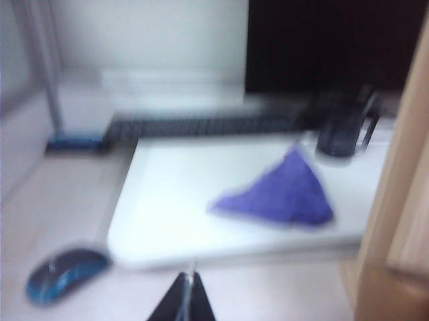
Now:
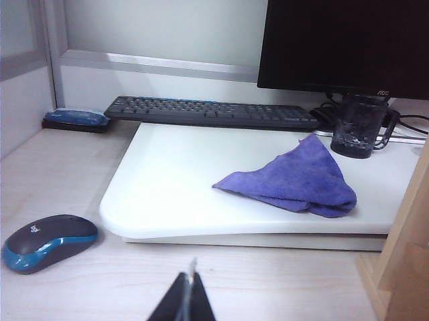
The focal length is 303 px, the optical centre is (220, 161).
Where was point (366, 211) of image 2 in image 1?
[343, 222]
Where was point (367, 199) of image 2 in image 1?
[346, 209]
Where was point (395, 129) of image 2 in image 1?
[377, 129]
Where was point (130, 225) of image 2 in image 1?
[134, 257]
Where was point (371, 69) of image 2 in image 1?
[348, 77]
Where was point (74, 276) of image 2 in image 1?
[90, 305]
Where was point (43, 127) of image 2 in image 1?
[45, 155]
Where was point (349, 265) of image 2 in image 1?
[331, 272]
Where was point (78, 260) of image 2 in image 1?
[92, 289]
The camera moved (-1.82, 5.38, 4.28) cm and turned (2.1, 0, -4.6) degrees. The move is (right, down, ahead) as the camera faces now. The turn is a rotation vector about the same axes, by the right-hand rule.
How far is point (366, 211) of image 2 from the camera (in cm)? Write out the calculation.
Match in image 1: (343, 222)
Lens distortion: small
Corrected for the turn = (343, 222) rotated by (-2.1, 0, 4.6) degrees = (338, 243)
Parallax in y = 243 − 211 = 32 px
Pixels from centre = 243 − 161 = 82 px
Depth = (focal length × move down − pixels from centre × move ahead) ÷ parallax = (303 × 5.38 − 82 × 4.28) ÷ 32 = (1630.14 − 350.96) ÷ 32 = 1279.18 ÷ 32 = 40.0 cm
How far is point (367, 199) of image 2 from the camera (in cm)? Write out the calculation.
Match in image 1: (346, 209)
Lens distortion: small
Corrected for the turn = (346, 209) rotated by (-2.1, 0, 4.6) degrees = (342, 230)
Parallax in y = 230 − 199 = 31 px
Pixels from centre = 230 − 161 = 69 px
Depth = (focal length × move down − pixels from centre × move ahead) ÷ parallax = (303 × 5.38 − 69 × 4.28) ÷ 31 = (1630.14 − 295.32) ÷ 31 = 1334.82 ÷ 31 = 43.1 cm
